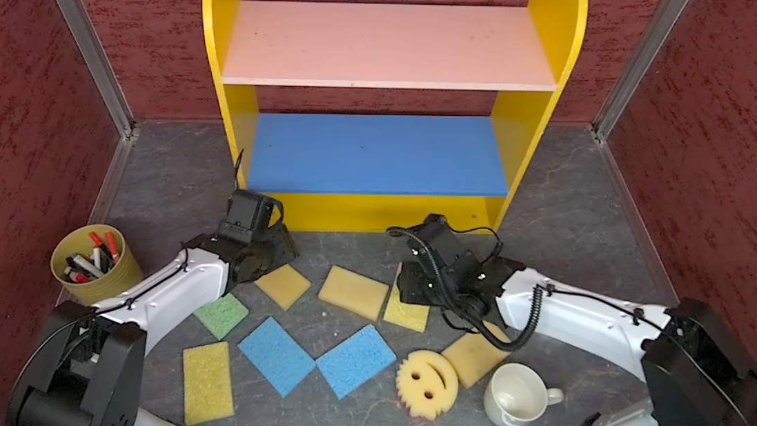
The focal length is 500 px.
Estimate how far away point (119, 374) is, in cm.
43.8
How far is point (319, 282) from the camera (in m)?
0.95
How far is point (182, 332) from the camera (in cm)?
90.1
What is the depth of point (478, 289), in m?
0.63
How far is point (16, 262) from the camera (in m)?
0.86
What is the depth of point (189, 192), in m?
1.11
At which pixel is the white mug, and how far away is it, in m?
(516, 395), 0.828 m
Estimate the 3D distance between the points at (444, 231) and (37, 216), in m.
0.74
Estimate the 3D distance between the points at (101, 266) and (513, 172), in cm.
75.2
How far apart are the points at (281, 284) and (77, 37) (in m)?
0.67
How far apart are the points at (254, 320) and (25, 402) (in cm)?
49.0
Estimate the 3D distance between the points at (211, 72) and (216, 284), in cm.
30.2
